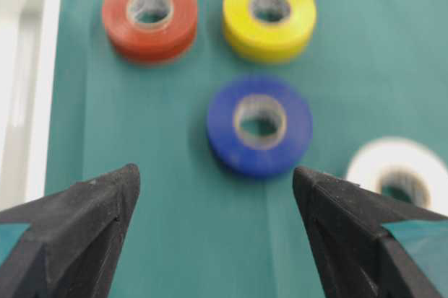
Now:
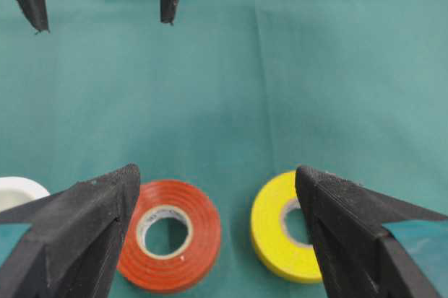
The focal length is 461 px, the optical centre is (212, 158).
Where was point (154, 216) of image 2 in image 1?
[139, 6]
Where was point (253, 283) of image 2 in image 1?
[222, 61]
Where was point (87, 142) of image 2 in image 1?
out of view
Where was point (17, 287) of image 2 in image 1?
on the gripper
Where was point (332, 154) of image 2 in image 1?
out of view
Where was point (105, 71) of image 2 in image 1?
out of view
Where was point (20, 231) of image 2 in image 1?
on the gripper
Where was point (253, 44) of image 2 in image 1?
out of view
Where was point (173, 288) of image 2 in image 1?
[154, 51]
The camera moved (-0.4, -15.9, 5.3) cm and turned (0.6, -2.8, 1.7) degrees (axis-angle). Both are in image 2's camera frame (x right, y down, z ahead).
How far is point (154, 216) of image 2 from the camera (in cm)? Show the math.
Match in image 1: (139, 6)
Lens distortion: small
With the camera's turn undone = (139, 6) rotated by (-0.6, 2.8, -1.7) degrees = (158, 14)
Parallax in y = 14 − 216 = -202 px
Pixels from centre = 14 − 158 = -144 px
Depth = (focal length × move down − pixels from centre × move ahead) / parallax = (461 × (-15.9) − (-144) × 5.3) / (-202) = (-7329.9 − (-763.2)) / (-202) = -6566.7 / (-202) = 32.5 cm
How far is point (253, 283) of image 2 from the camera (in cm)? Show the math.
Match in image 1: (222, 61)
Lens distortion: small
With the camera's turn undone = (222, 61) rotated by (-0.6, 2.8, -1.7) degrees = (242, 65)
Parallax in y = 65 − 283 = -218 px
Pixels from centre = 65 − 158 = -93 px
Depth = (focal length × move down − pixels from centre × move ahead) / parallax = (461 × (-15.9) − (-93) × 5.3) / (-218) = (-7329.9 − (-492.9)) / (-218) = -6837 / (-218) = 31.4 cm
